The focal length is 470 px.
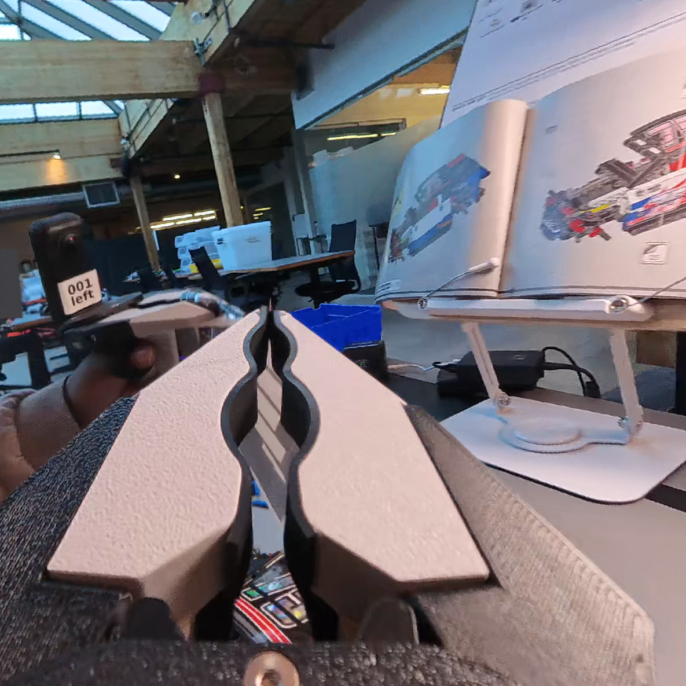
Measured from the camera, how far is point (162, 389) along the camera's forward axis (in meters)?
0.094

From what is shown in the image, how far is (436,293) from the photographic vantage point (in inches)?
20.61

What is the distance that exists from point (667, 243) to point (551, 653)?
40.4cm

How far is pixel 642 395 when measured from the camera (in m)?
2.243

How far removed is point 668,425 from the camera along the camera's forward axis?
1.784ft

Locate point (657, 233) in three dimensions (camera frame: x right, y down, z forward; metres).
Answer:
(0.227, -0.079, 0.394)

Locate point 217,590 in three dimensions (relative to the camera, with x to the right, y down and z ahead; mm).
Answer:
(-21, 40, 70)

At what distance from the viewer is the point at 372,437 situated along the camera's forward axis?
0.288ft

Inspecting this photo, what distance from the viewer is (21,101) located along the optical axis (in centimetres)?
454.2

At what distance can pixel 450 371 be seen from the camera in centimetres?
72.0

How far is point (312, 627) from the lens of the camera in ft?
0.777

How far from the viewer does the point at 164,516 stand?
0.221 feet

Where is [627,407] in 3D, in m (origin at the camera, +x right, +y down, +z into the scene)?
(0.259, 0.065, 0.489)
